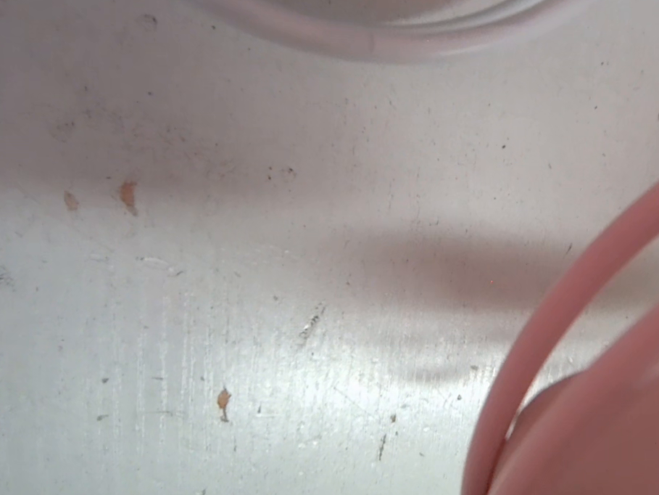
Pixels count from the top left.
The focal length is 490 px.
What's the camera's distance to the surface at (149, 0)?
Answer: It's 14 centimeters away.
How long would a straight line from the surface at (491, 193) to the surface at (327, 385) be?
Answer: roughly 8 centimeters
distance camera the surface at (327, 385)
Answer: About 17 centimeters from the camera.
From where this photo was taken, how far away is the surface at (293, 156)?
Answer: The camera is 15 centimeters from the surface at (293, 156).
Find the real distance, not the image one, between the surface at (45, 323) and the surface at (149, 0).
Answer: Around 8 centimeters.
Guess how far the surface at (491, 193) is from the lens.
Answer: 16 centimeters or so.
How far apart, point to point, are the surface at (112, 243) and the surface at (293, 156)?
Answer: It's about 5 centimeters.
